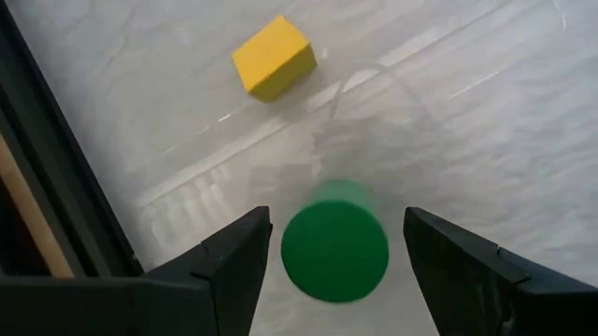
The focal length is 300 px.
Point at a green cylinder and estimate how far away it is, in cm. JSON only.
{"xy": [334, 247], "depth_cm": 8.1}
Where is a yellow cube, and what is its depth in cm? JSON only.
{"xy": [272, 57], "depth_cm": 12.0}
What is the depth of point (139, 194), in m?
0.15
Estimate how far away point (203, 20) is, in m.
0.14
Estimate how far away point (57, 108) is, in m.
0.15
